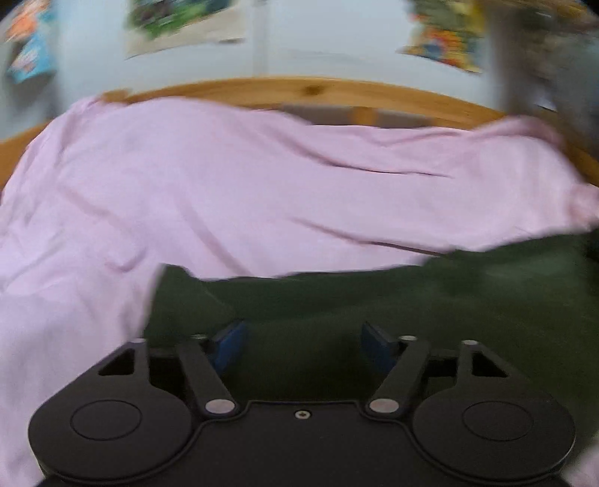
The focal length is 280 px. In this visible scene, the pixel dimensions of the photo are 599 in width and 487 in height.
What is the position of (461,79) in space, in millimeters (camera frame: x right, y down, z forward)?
(405, -483, 539)

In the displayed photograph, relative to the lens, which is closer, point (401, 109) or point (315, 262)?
point (315, 262)

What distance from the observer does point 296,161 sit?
45.2cm

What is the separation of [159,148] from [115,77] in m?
0.393

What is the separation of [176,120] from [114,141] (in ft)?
0.341

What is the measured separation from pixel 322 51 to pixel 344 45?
0.170ft

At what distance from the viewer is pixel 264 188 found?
38.9 cm

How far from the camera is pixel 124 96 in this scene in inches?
17.08

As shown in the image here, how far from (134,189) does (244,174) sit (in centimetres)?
16.4

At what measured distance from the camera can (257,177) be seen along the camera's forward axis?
39.4cm

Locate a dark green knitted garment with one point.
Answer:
(374, 300)

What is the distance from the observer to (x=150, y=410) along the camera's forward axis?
0.179ft

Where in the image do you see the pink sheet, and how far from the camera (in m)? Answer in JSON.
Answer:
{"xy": [224, 195], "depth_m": 0.341}

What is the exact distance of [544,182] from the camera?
420mm

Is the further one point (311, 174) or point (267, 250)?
point (311, 174)

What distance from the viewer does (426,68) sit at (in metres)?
0.525

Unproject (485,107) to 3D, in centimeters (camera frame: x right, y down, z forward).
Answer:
(49.9, -44.0, 58.5)

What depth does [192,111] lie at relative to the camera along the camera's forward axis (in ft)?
1.266

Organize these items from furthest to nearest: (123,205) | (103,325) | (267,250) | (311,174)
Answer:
(311,174), (267,250), (123,205), (103,325)
